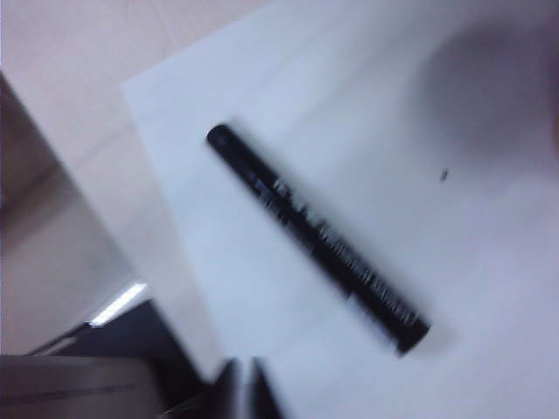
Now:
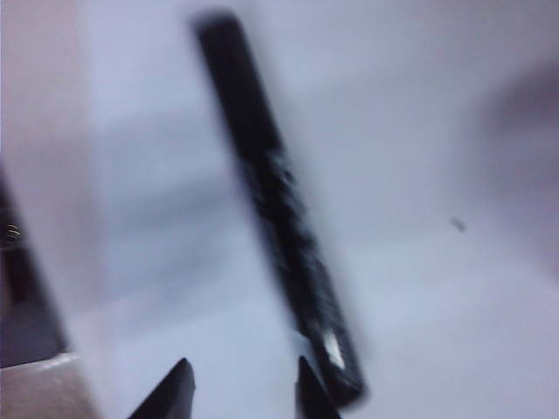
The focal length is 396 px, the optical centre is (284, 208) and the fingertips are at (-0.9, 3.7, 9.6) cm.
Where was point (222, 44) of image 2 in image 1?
[220, 138]
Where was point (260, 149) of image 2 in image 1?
[269, 185]
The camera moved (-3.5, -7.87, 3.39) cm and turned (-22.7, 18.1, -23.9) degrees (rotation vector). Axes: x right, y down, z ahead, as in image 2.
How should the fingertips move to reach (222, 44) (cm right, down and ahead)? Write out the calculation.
In image 1: (220, 138)
Lens distortion: small
With the camera's turn undone = (220, 138) rotated by (22.7, -18.1, 23.9) degrees = (141, -121)
Disparity in y = -121 - 44 = -165 px
Pixels from centre = -121 - 208 = -329 px
Depth = (focal length × move down - pixels from centre × move ahead) / disparity = (396 × (-7.87) - (-329) × 3.39) / (-165) = (-3116.52 - (-1115.31)) / (-165) = -2001.21 / (-165) = 12.1 cm
Right of the camera = (x - centre x) × depth / focal length = (222 - 284) × 12.1 / 396 = -1.9 cm
Down from the camera = (y - centre y) × depth / focal length = (44 - 208) × 12.1 / 396 = -5.0 cm
Offset = (right, down, depth) - fingertips = (-1.9, -5.0, 12.1) - (-0.9, 3.7, 9.6) = (-1.0, -8.7, 2.5) cm
Between the fingers? no
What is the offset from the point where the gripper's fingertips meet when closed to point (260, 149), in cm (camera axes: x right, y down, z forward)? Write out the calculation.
In image 1: (269, 185)
Lens distortion: small
With the camera's turn undone = (269, 185) rotated by (22.7, -18.1, 23.9) degrees = (180, -23)
Disparity in y = -23 - 149 = -172 px
Pixels from centre = -23 - 208 = -231 px
Depth = (focal length × move down - pixels from centre × move ahead) / disparity = (396 × (-7.87) - (-231) × 3.39) / (-172) = (-3116.52 - (-783.09)) / (-172) = -2333.43 / (-172) = 13.6 cm
Right of the camera = (x - centre x) × depth / focal length = (260 - 284) × 13.6 / 396 = -0.8 cm
Down from the camera = (y - centre y) × depth / focal length = (149 - 208) × 13.6 / 396 = -2.0 cm
Offset = (right, down, depth) - fingertips = (-0.8, -2.0, 13.6) - (-0.9, 3.7, 9.6) = (0.1, -5.7, 4.0) cm
Between the fingers? no
